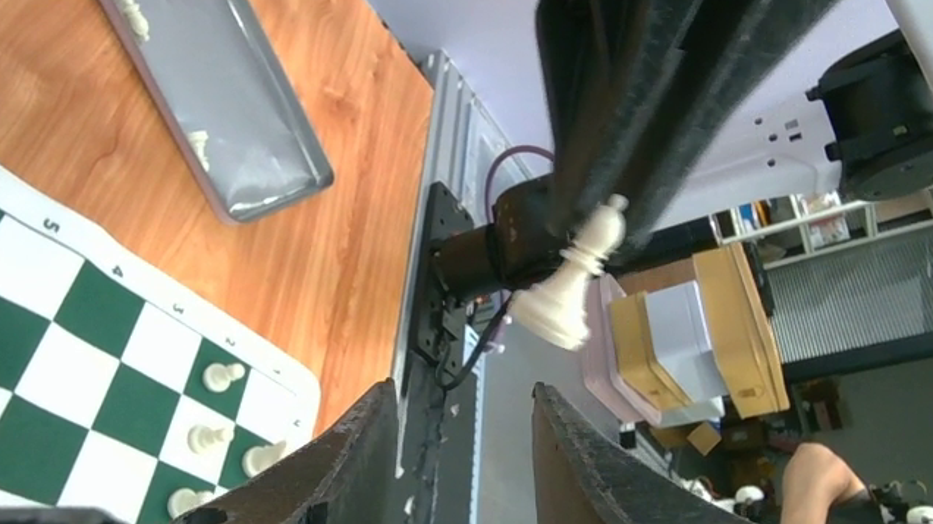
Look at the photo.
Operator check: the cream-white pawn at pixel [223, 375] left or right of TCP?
left

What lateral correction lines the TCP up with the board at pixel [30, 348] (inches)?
7.6 inches to the left

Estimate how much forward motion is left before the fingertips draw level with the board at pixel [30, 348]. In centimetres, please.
8.3 centimetres

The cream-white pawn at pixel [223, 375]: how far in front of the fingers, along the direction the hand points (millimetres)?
120 millimetres

